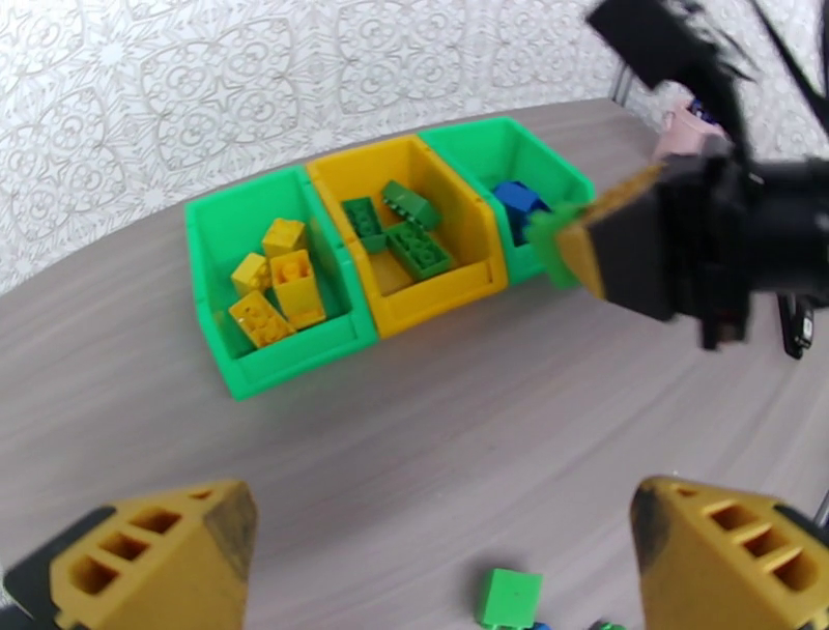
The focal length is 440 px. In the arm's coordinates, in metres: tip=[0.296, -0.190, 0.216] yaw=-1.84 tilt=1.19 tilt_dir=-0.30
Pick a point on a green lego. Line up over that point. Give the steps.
Green lego: pixel (508, 606)
Going straight down, the gripper lands at: (412, 574)
Gap right in the image ≈ 0.057 m
Gap up in the image ≈ -0.027 m
Image right, in the arm's axes = (cos(yaw), sin(yaw)) = (cos(-1.84), sin(-1.84)) = (-0.266, -0.964)
Image up, in the arm's axes = (-sin(yaw), cos(yaw)) = (0.964, -0.266)
Move = gap right × image right + gap up × image up = 0.057 × (-0.266, -0.964) + (-0.027) × (0.964, -0.266) = (-0.041, -0.048) m
New position = tip + move = (0.296, -0.190) + (-0.041, -0.048) = (0.255, -0.238) m
Distance to move = √((-0.041)² + (-0.048)²) = 0.063 m
Lined up before moving (within 0.02 m)? 0.063 ≥ 0.02, so no
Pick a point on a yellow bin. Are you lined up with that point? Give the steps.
Yellow bin: pixel (352, 173)
Going straight down, the gripper lands at: (412, 574)
Gap right in the image ≈ -0.069 m
Gap up in the image ≈ 0.338 m
Image right, in the arm's axes = (cos(yaw), sin(yaw)) = (cos(-1.84), sin(-1.84)) = (-0.266, -0.964)
Image up, in the arm's axes = (-sin(yaw), cos(yaw)) = (0.964, -0.266)
Move = gap right × image right + gap up × image up = -0.069 × (-0.266, -0.964) + 0.338 × (0.964, -0.266) = (0.344, -0.023) m
New position = tip + move = (0.296, -0.190) + (0.344, -0.023) = (0.640, -0.213) m
Distance to move = √(0.344² + (-0.023)²) = 0.345 m
Lined up (within 0.02 m)? 0.345 ≥ 0.02, so no
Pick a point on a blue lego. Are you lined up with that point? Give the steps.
Blue lego: pixel (519, 200)
Going straight down, the gripper lands at: (412, 574)
Gap right in the image ≈ 0.091 m
Gap up in the image ≈ 0.307 m
Image right, in the arm's axes = (cos(yaw), sin(yaw)) = (cos(-1.84), sin(-1.84)) = (-0.266, -0.964)
Image up, in the arm's axes = (-sin(yaw), cos(yaw)) = (0.964, -0.266)
Move = gap right × image right + gap up × image up = 0.091 × (-0.266, -0.964) + 0.307 × (0.964, -0.266) = (0.272, -0.169) m
New position = tip + move = (0.296, -0.190) + (0.272, -0.169) = (0.568, -0.359) m
Distance to move = √(0.272² + (-0.169)²) = 0.320 m
Lined up (within 0.02 m)? 0.320 ≥ 0.02, so no
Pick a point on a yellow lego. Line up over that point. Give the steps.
Yellow lego: pixel (291, 269)
Going straight down, the gripper lands at: (412, 574)
Gap right in the image ≈ -0.103 m
Gap up in the image ≈ 0.214 m
Image right, in the arm's axes = (cos(yaw), sin(yaw)) = (cos(-1.84), sin(-1.84)) = (-0.266, -0.964)
Image up, in the arm's axes = (-sin(yaw), cos(yaw)) = (0.964, -0.266)
Move = gap right × image right + gap up × image up = -0.103 × (-0.266, -0.964) + 0.214 × (0.964, -0.266) = (0.234, 0.042) m
New position = tip + move = (0.296, -0.190) + (0.234, 0.042) = (0.530, -0.148) m
Distance to move = √(0.234² + 0.042²) = 0.238 m
Lined up before moving (within 0.02 m)? 0.238 ≥ 0.02, so no
